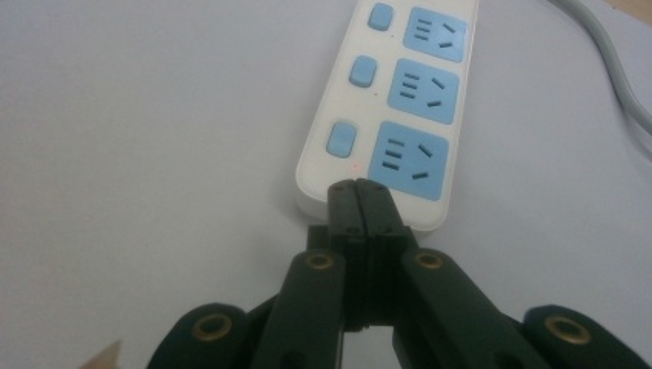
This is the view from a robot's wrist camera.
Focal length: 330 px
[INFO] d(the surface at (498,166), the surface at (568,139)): 0.055 m
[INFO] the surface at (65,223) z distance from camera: 0.159 m
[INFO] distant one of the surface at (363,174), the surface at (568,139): the surface at (568,139)
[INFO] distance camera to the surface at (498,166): 0.194 m
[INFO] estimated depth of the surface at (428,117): 0.166 m
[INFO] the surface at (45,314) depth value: 0.144 m
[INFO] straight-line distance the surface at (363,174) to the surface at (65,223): 0.145 m
